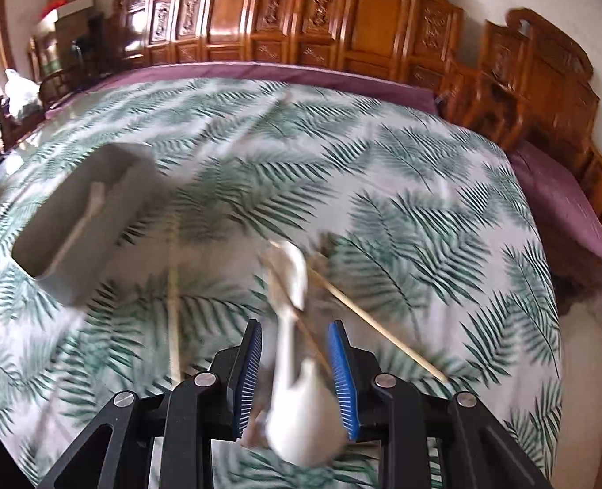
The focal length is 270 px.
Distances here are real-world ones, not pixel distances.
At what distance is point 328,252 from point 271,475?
0.201m

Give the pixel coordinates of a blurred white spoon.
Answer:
(296,423)

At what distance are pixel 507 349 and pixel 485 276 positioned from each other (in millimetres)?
88

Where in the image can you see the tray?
[58, 282]

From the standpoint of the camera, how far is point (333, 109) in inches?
18.33

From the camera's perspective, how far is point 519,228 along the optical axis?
0.310 metres

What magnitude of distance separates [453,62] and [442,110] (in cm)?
24.8

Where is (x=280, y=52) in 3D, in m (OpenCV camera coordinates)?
(-0.090, -0.884, 1.025)

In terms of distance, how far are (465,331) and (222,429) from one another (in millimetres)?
236

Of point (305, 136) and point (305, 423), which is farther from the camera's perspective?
point (305, 136)

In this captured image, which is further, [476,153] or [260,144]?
[476,153]

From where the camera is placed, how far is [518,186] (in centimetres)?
38.0

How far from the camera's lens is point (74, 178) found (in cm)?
26.3

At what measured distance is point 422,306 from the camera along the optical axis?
22.9 cm

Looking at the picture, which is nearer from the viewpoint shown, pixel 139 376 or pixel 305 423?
pixel 305 423

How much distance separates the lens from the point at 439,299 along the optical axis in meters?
0.234

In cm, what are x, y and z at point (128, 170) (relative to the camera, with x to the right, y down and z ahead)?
(-23.6, -10.7, 31.1)

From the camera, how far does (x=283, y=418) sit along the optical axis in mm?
154

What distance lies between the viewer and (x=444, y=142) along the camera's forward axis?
432mm
